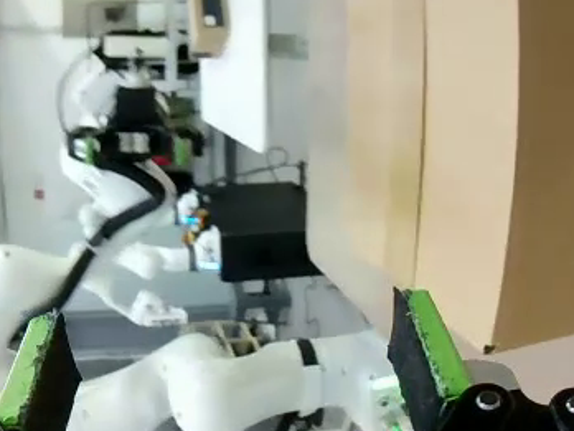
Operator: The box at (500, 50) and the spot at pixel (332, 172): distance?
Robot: 23.1 in
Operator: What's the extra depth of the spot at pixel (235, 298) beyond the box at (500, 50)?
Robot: 178.1 in
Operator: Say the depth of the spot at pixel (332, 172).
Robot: 35.0 in
